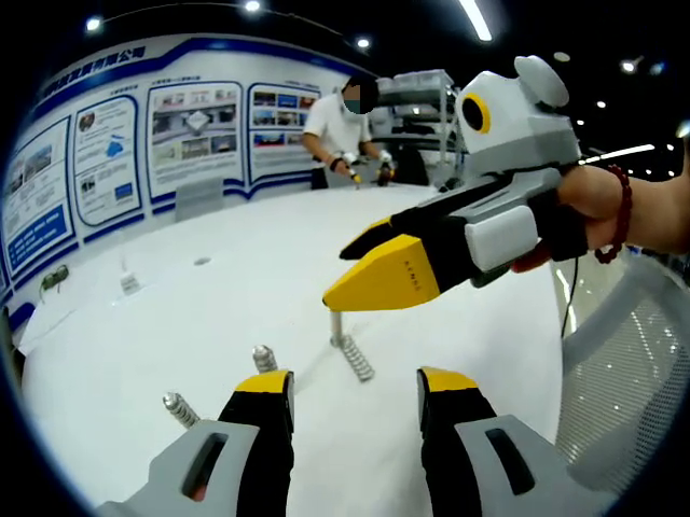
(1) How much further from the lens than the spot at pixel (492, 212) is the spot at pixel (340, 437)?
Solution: The spot at pixel (340, 437) sits 2.1 inches further back.
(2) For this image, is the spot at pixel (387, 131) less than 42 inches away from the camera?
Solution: Nope.
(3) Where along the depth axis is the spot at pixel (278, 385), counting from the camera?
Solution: Approximately 3.4 inches.
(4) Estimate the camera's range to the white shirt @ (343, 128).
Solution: I'd estimate 52.5 inches.
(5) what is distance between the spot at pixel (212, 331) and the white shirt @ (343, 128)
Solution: Around 58.3 inches.
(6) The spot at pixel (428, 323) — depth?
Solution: It's about 9.9 inches away.
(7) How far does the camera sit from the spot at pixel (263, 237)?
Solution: Somewhere near 21.1 inches.
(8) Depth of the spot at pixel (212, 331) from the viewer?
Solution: It's 9.1 inches away.
